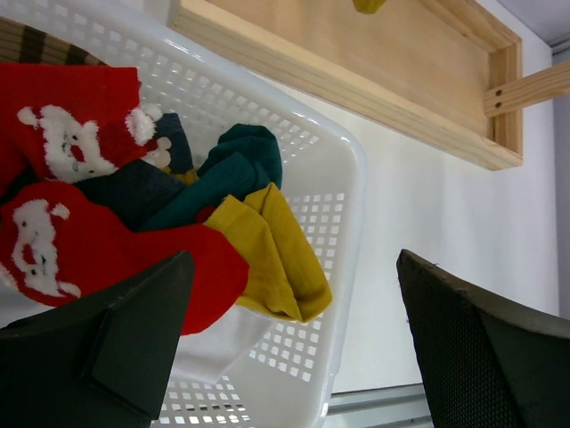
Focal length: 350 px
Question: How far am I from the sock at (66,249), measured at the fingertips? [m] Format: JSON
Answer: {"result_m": 0.132}

